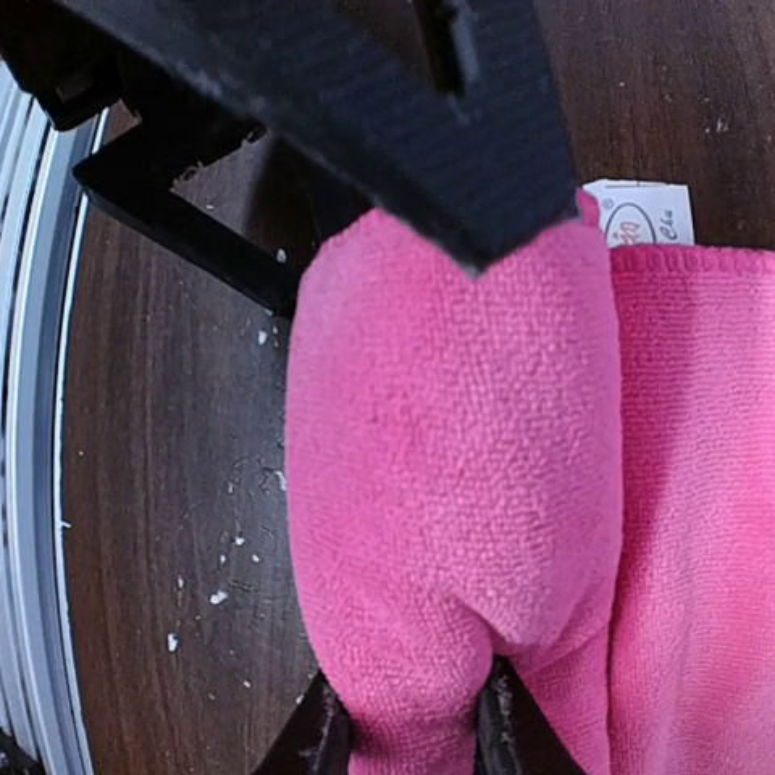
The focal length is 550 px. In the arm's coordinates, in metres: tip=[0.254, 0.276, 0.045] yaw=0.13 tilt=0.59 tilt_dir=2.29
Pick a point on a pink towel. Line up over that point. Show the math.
Pink towel: at (477, 460)
Spot straight below the gripper: (417, 677)
Gap right in the picture ≈ 0.017 m
Gap up in the picture ≈ 0.043 m
Picture right, in the arm's axes = (cos(yaw), sin(yaw)) = (cos(0.13), sin(0.13)) = (0.992, 0.130)
Picture up, in the arm's axes = (-sin(yaw), cos(yaw)) = (-0.130, 0.992)
Move = gap right · picture right + gap up · picture up = 0.017 · (0.992, 0.130) + 0.043 · (-0.130, 0.992) = (0.011, 0.045) m
Target = tip + move = (0.254, 0.276) + (0.011, 0.045) = (0.265, 0.321) m
Length of the move = √(0.011² + 0.045²) = 0.046 m
Lined up before moving (within 0.02 m)? 0.046 ≥ 0.02, so no
